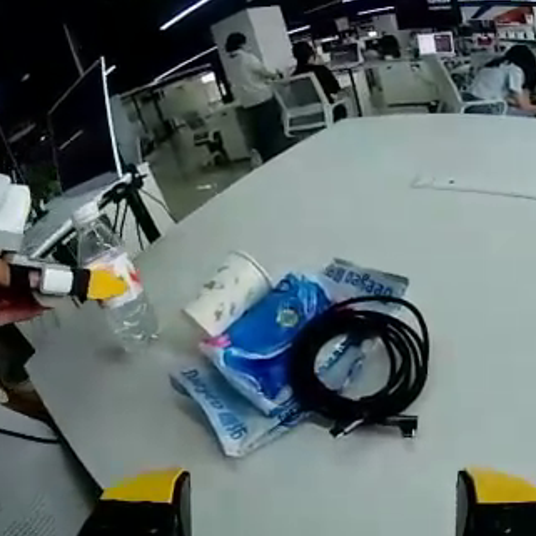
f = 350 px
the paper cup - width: 4.6 cm.
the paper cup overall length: 8.2 cm.
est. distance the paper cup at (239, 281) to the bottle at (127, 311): 13.0 cm.
